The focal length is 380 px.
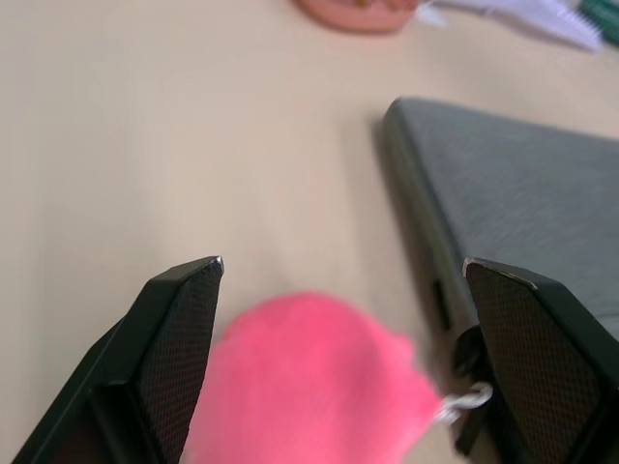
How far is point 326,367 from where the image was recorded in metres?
0.138

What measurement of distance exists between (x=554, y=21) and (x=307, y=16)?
403 millimetres

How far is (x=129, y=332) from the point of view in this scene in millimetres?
64

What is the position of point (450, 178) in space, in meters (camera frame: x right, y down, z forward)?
(0.089, -0.032, 0.245)

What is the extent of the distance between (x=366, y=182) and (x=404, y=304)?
0.094 meters

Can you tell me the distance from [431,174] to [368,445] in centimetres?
17.1

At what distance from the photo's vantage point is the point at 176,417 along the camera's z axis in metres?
0.069

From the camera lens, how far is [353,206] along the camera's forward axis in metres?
0.248

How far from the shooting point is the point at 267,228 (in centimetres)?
22.3

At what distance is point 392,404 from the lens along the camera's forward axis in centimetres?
13.2

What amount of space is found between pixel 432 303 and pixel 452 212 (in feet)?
0.179

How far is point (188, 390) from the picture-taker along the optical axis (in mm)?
75

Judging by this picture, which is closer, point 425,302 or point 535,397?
point 535,397

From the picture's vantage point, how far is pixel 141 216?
21.0 centimetres

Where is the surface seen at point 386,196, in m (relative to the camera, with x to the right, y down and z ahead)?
(0.051, -0.022, 0.259)

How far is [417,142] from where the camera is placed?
0.861 feet

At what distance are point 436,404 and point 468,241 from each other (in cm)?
10.3

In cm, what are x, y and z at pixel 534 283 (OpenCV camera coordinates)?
(4.5, 1.1, 7.6)

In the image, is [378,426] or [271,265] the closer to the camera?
[378,426]

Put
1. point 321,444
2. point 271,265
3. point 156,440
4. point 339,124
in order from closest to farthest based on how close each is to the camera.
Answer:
point 156,440, point 321,444, point 271,265, point 339,124

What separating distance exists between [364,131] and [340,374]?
0.213 meters

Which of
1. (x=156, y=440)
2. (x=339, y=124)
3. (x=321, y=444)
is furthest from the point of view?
(x=339, y=124)
